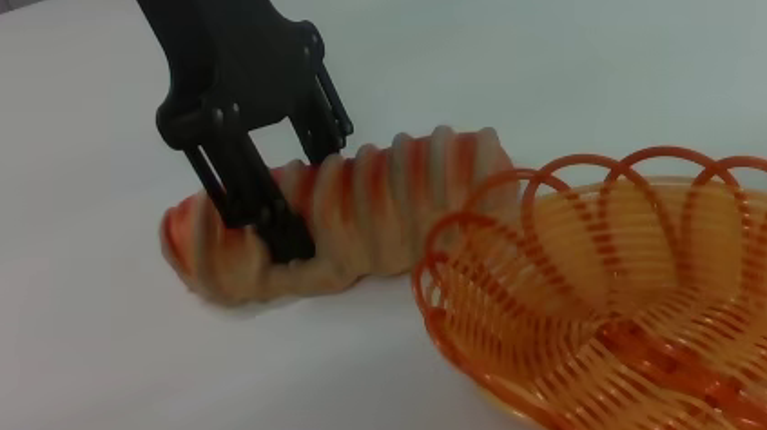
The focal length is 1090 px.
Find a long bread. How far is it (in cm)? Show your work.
Location: (347, 213)
Opposite edges: (325, 162), (355, 284)
Span in the image = √((355 − 325)² + (284 − 162)²) = 126 px
True span ≈ 5.0 cm
Distance from the camera = focal length × true span / span in the image = 1090 × 5.0 / 126 = 43.3 cm
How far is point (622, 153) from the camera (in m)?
0.50
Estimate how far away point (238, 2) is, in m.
0.41
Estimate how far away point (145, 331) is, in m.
0.43
